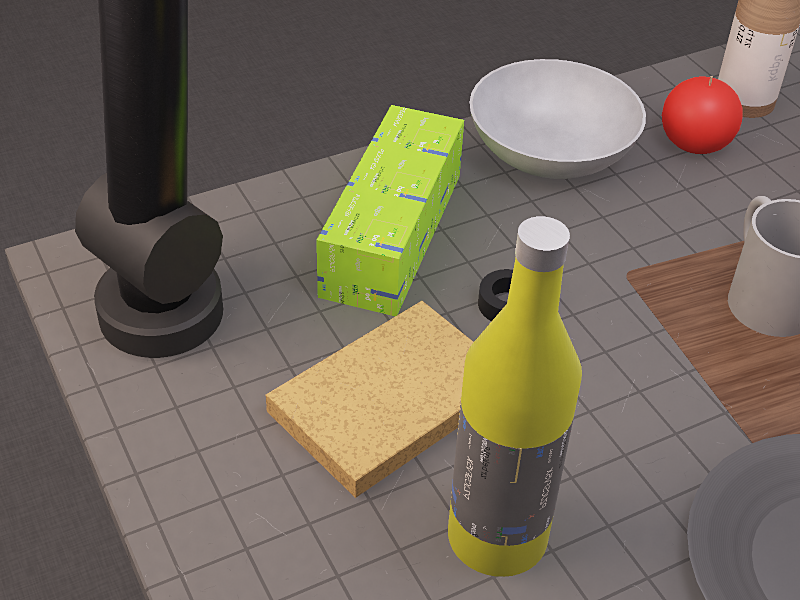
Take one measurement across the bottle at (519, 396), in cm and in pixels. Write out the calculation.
Physical size ≈ 7.4 cm
Opposite edges: (463, 385), (575, 407)
Size in the image = √((575 - 463)² + (407 - 385)²) = 114 px
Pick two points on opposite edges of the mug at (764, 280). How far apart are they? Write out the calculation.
Physical size ≈ 12.3 cm
Opposite edges: (764, 196), (764, 333)
Size in the image = 333 - 196 = 137 px
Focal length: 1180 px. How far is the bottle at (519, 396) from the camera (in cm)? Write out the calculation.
Depth = focal length × physical size / size in the image = 1180 × 7.4 / 114 = 76.6 cm
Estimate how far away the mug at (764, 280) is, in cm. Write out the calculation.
Depth = focal length × physical size / size in the image = 1180 × 12.3 / 137 = 105.9 cm
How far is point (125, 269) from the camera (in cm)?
95.0
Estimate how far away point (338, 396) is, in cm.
96.0
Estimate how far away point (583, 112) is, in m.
1.27
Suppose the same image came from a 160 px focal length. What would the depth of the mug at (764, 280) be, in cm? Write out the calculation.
Depth = focal length × physical size / size in the image = 160 × 12.3 / 137 = 14.4 cm
